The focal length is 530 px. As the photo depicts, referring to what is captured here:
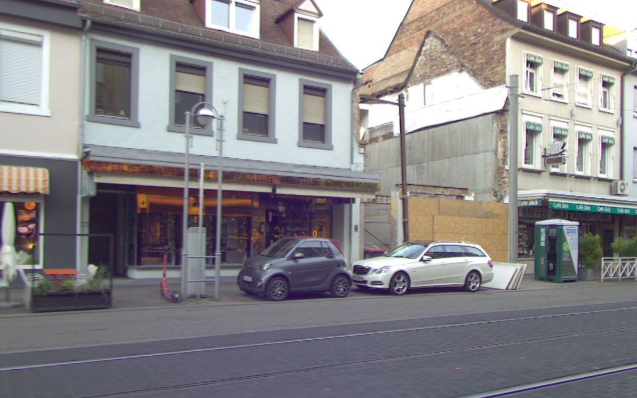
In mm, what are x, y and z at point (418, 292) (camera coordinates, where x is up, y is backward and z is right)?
(-2458, -14257, 2707)

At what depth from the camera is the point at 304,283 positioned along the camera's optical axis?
13.2 meters

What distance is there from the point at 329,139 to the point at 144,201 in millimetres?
7029

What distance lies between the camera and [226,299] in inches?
476

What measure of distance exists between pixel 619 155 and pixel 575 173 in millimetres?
3884

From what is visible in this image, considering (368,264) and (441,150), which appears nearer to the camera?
(368,264)

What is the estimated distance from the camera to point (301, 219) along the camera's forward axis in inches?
825

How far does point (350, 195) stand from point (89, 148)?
8.27 meters

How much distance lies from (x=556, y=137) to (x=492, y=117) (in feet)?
10.3

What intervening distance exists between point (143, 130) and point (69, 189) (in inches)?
104

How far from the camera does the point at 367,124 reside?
3237cm

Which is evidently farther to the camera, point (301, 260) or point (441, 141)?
point (441, 141)

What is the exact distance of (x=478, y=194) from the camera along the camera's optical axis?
24.6 metres

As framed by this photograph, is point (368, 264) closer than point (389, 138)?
Yes

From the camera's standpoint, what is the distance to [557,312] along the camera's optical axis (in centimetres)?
970

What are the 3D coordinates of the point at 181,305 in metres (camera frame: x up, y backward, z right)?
(-2.14, -10.76, -2.86)

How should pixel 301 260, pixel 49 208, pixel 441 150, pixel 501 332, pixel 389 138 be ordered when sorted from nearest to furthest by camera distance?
pixel 501 332
pixel 301 260
pixel 49 208
pixel 441 150
pixel 389 138

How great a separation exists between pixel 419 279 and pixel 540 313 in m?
5.60

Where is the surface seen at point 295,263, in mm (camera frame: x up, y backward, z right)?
(-1564, -13049, -584)

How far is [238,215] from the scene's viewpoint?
56.4 ft

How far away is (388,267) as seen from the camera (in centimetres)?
1452

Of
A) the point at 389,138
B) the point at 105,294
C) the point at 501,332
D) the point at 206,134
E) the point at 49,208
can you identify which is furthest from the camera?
the point at 389,138

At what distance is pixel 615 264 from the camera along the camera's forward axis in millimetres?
23772
